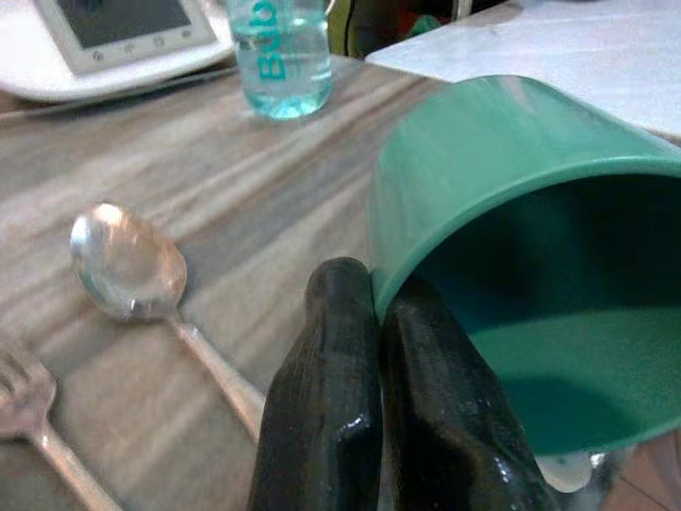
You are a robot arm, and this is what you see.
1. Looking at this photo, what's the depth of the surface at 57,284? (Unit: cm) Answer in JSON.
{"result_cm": 19.9}
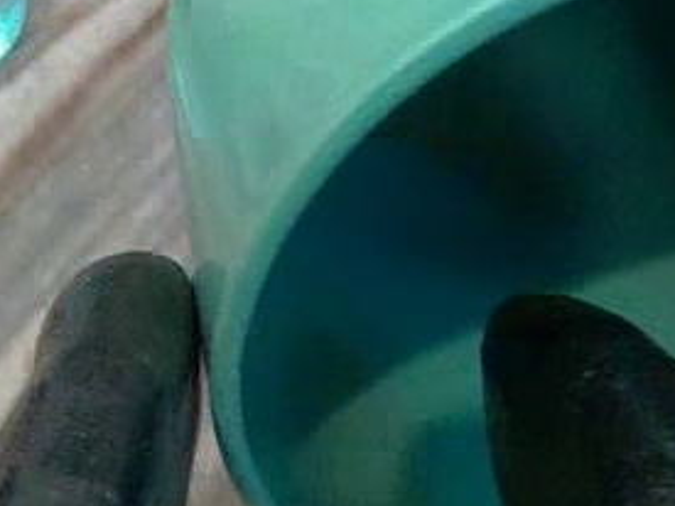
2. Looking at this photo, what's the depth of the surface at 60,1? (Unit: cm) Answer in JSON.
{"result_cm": 36.0}
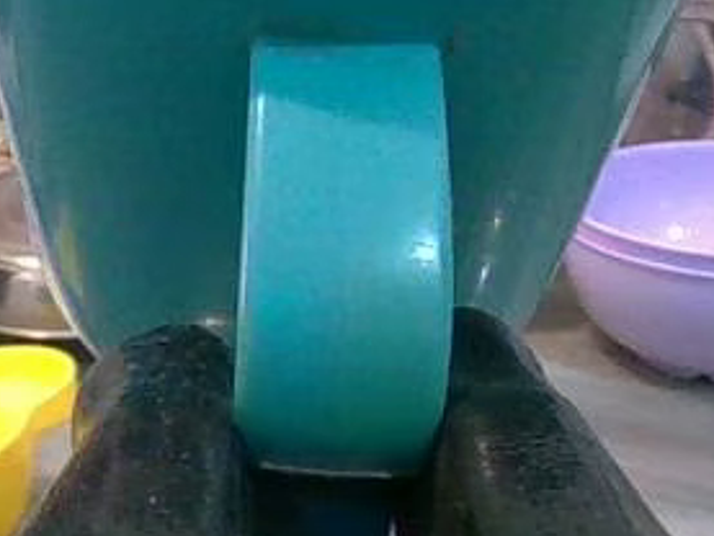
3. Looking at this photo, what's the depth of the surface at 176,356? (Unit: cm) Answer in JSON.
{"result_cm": 8.1}
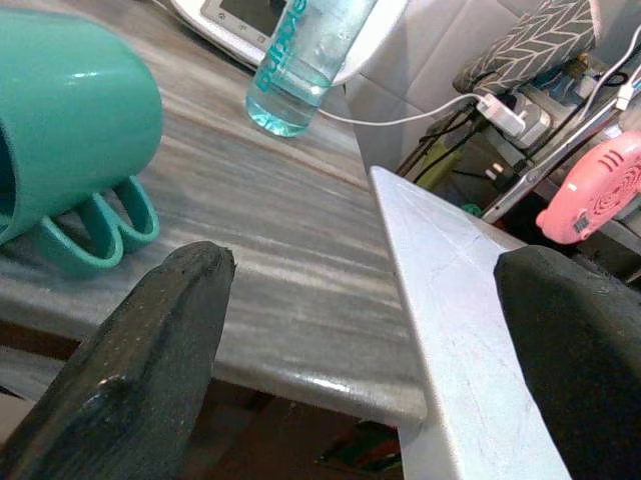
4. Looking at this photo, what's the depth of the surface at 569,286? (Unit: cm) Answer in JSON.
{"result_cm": 7.5}
